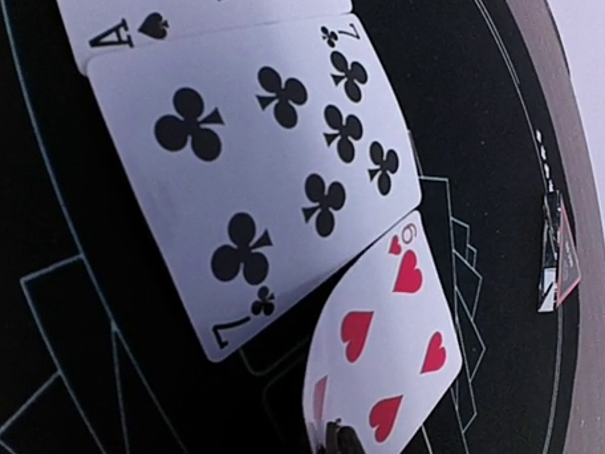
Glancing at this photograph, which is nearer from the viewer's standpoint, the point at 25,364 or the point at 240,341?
the point at 25,364

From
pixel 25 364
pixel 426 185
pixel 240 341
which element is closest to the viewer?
pixel 25 364

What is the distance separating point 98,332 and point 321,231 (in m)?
0.06

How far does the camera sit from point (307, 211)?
4.04 inches

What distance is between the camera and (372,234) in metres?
0.12

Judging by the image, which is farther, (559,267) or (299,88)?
(559,267)

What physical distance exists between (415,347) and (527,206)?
0.400 feet

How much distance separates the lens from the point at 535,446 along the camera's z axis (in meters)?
0.21

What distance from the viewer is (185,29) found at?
0.08m

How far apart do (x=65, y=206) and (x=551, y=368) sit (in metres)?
0.26

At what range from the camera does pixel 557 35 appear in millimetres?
336

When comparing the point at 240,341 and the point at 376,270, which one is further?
the point at 376,270

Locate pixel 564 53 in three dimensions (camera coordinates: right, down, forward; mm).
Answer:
(240, -156, 343)

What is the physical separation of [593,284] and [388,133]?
0.31 metres

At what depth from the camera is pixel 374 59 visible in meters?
0.13

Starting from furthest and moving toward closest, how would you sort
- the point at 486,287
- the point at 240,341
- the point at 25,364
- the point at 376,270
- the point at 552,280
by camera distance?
the point at 552,280
the point at 486,287
the point at 376,270
the point at 240,341
the point at 25,364

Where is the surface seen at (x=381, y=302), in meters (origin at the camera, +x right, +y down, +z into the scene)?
(0.021, 0.020, 0.120)

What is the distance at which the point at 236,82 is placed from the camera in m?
0.09

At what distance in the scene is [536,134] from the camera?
0.23 m

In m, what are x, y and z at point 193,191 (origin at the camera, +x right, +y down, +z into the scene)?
(-0.021, -0.007, 0.083)

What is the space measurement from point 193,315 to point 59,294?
0.03 m

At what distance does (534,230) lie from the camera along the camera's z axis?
21.3 centimetres

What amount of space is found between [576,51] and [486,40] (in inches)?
8.91
